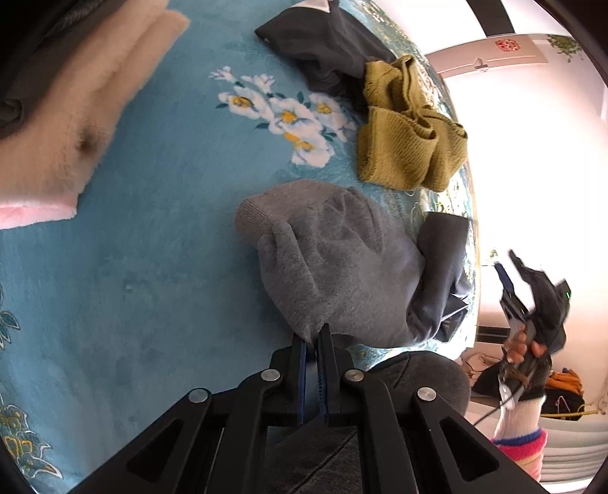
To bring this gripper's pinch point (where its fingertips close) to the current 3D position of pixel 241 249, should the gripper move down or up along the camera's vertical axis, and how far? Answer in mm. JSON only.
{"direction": "up", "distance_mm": 48}

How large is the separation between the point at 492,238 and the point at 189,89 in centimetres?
238.5

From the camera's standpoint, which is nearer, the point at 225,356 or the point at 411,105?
the point at 225,356

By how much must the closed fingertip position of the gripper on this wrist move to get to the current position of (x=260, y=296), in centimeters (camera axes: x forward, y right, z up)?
(8.9, -4.1, 0.4)

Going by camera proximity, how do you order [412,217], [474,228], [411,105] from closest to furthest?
1. [411,105]
2. [412,217]
3. [474,228]

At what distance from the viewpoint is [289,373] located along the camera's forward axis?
0.079 m

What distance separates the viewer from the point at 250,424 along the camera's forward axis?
52 mm

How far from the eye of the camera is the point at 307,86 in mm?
263

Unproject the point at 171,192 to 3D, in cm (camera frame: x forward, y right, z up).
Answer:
(16.8, -11.2, 6.0)

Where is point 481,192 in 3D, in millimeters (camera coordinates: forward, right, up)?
(1702, 1714, 691)

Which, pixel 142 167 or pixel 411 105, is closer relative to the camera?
pixel 142 167

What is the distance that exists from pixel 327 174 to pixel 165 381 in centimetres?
29.0

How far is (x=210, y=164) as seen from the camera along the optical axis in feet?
0.620

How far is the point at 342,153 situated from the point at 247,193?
0.163 m

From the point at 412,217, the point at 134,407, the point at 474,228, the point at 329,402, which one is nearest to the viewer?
the point at 329,402

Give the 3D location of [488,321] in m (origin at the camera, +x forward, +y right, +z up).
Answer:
(1.836, 1.932, -0.603)

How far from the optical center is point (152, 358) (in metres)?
0.152

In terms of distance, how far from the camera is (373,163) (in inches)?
11.24

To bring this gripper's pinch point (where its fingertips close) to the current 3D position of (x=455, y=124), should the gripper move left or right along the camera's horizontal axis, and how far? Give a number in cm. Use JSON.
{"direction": "right", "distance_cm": 22.1}

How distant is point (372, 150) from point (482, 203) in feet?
7.226

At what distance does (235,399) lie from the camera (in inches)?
2.41

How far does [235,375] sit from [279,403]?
157 millimetres

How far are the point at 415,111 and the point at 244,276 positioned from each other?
12.93 inches

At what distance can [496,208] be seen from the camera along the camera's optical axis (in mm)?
1581

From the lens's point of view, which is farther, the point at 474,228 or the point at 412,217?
the point at 474,228

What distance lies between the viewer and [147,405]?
0.141 metres

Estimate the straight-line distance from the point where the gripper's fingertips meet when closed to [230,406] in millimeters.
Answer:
72
